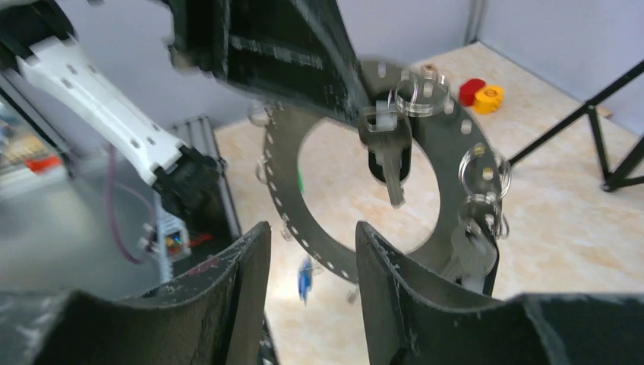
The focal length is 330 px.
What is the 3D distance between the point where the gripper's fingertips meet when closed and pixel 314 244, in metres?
0.066

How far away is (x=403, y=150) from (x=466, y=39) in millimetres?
900

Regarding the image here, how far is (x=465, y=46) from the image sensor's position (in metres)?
0.896

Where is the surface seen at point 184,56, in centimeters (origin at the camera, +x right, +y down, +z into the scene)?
(-6.7, -6.2, 15.8)

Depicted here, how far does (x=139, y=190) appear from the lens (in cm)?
63.4

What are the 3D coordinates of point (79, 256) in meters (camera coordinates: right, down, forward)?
(-0.407, 0.120, 0.545)

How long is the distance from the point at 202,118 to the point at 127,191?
0.768ft

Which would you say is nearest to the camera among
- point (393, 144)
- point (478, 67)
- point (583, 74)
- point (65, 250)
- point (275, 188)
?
point (393, 144)

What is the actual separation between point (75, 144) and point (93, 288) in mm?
352

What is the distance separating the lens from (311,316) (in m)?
0.442

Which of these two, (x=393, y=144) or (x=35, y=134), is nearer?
(x=393, y=144)

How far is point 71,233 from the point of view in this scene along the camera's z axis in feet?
1.907

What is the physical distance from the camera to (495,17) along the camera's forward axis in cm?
80.2

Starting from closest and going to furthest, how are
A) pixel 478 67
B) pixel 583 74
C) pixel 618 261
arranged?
1. pixel 618 261
2. pixel 583 74
3. pixel 478 67

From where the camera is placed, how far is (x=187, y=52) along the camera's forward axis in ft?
0.518

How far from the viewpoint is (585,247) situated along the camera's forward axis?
1.503ft

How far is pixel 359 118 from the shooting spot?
0.499 feet

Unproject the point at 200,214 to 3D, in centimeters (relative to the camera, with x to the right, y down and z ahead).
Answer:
(-20.0, 5.0, 54.1)

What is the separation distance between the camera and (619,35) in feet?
1.908

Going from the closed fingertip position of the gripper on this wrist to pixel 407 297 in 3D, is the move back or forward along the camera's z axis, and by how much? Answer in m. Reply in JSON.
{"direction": "back", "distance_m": 0.079}

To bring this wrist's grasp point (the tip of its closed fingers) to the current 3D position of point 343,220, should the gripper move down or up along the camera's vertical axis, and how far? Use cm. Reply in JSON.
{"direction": "down", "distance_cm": 3.7}

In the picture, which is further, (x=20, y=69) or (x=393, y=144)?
(x=20, y=69)

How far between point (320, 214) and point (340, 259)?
34.4cm

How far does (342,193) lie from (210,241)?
231mm

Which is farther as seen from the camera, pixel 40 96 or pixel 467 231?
pixel 40 96

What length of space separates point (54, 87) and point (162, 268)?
0.285 metres

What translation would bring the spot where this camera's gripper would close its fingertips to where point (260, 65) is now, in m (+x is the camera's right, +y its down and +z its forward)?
(-0.026, -0.079, 0.011)
